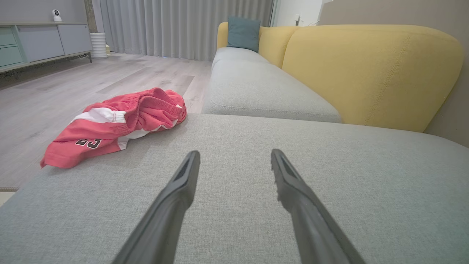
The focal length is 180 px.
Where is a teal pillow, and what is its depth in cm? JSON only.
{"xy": [243, 32], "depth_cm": 250.1}
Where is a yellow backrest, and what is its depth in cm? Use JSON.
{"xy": [366, 73], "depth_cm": 65.7}
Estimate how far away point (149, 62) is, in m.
2.883
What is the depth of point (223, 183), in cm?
26.0
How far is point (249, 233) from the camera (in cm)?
20.5
